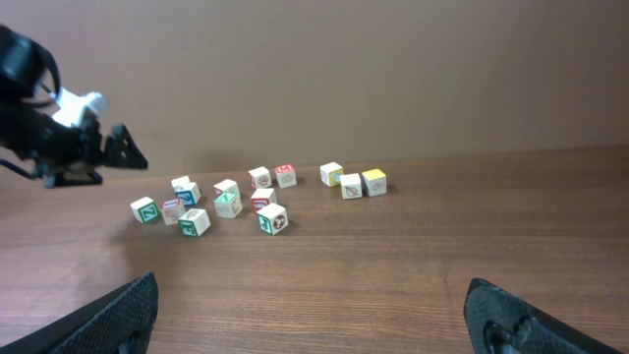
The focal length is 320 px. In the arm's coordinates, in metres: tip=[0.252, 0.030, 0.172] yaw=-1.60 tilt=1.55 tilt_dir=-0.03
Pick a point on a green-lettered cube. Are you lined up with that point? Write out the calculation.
Green-lettered cube: at (195, 219)
Going straight down, the gripper lands: below the picture
Offset right in the picture: about -0.191 m
Offset up in the picture: about 0.314 m
Picture right, in the arm's axes = (cos(yaw), sin(yaw)) = (cos(-1.60), sin(-1.60)) = (-0.029, -1.000)
Picture up, in the arm's axes = (-sin(yaw), cos(yaw)) = (1.000, -0.029)
Move = offset right * picture right + offset up * picture up = -0.191 * (-0.029, -1.000) + 0.314 * (1.000, -0.029) = (0.320, 0.182) m
New position = tip + move = (0.252, 0.030) + (0.320, 0.182) = (0.572, 0.212) m
Distance to move = sqrt(0.320^2 + 0.182^2) = 0.368 m
Lined up (within 0.02 m)? 0.368 >= 0.02, so no
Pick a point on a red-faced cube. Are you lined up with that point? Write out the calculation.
Red-faced cube: at (262, 197)
Going straight down, the gripper lands: below the picture
Offset right in the picture: about -0.097 m
Offset up in the picture: about 0.356 m
Picture right, in the arm's axes = (cos(yaw), sin(yaw)) = (cos(-1.60), sin(-1.60)) = (-0.029, -1.000)
Picture up, in the arm's axes = (-sin(yaw), cos(yaw)) = (1.000, -0.029)
Move = offset right * picture right + offset up * picture up = -0.097 * (-0.029, -1.000) + 0.356 * (1.000, -0.029) = (0.359, 0.087) m
New position = tip + move = (0.252, 0.030) + (0.359, 0.087) = (0.611, 0.117) m
Distance to move = sqrt(0.359^2 + 0.087^2) = 0.369 m
Lined up (within 0.02 m)? 0.369 >= 0.02, so no
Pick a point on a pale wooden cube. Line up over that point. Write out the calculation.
Pale wooden cube: at (271, 214)
Going straight down, the gripper lands: below the picture
Offset right in the picture: about -0.078 m
Offset up in the picture: about 0.305 m
Picture right, in the arm's axes = (cos(yaw), sin(yaw)) = (cos(-1.60), sin(-1.60)) = (-0.029, -1.000)
Picture up, in the arm's axes = (-sin(yaw), cos(yaw)) = (1.000, -0.029)
Move = offset right * picture right + offset up * picture up = -0.078 * (-0.029, -1.000) + 0.305 * (1.000, -0.029) = (0.307, 0.069) m
New position = tip + move = (0.252, 0.030) + (0.307, 0.069) = (0.559, 0.099) m
Distance to move = sqrt(0.307^2 + 0.069^2) = 0.315 m
Lined up to begin with (within 0.02 m)? 0.315 >= 0.02, so no
